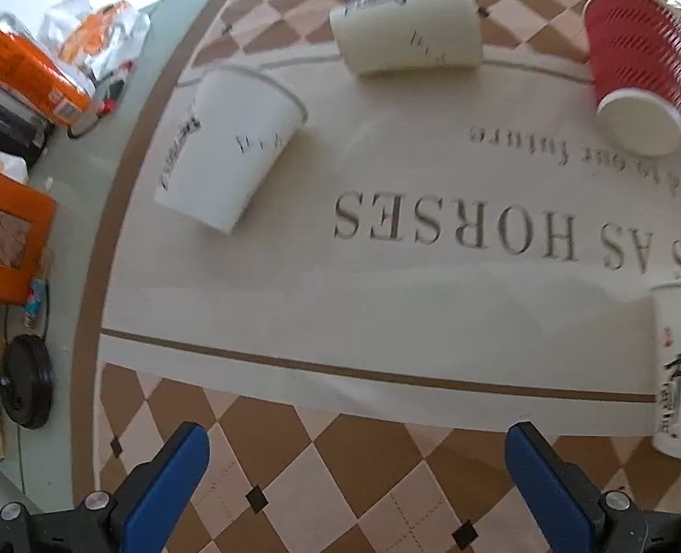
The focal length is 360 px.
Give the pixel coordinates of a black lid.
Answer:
(26, 382)

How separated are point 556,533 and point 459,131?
0.219 m

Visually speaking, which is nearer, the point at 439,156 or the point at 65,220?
the point at 439,156

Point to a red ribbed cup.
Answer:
(636, 75)

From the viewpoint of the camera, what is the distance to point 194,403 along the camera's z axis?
202 mm

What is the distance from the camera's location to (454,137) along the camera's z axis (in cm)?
21.0

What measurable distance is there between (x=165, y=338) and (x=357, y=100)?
0.208m

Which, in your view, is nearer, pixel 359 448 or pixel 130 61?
pixel 359 448

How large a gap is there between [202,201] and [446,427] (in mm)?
177

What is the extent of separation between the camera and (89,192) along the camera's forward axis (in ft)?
0.920

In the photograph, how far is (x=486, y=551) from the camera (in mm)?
143

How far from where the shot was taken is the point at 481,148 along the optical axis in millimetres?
204

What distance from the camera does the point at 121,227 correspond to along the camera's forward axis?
25.4cm

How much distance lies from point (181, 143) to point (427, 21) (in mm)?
161

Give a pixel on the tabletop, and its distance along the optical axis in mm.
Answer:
[353,508], 167 mm

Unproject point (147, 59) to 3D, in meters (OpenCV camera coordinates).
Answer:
(-0.227, -0.264, 0.323)

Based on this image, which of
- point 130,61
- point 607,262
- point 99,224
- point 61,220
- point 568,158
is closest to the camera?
point 607,262

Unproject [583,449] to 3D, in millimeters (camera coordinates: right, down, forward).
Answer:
(134, 91, 147)

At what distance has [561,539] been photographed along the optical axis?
0.057m

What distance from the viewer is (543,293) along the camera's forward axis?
175 millimetres
